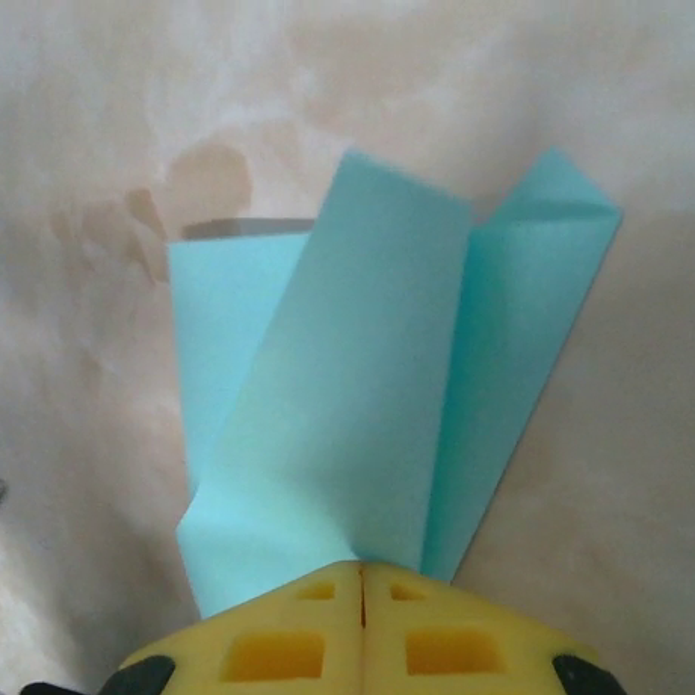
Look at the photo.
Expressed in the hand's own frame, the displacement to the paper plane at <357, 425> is 1 millimeter to the left, 25 millimeters up and 9 millimeters forward.
